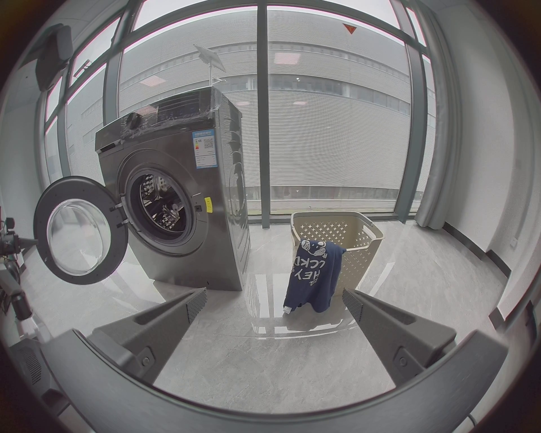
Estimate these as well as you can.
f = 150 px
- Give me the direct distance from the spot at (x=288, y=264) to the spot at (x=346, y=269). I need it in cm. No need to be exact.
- 39 cm
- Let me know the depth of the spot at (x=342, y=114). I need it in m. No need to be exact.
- 0.97 m
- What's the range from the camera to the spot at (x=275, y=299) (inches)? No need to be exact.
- 25 in
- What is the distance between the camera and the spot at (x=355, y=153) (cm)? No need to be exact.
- 112 cm
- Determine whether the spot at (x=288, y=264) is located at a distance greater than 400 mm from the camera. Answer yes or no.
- yes
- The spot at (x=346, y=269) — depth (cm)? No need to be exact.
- 54 cm
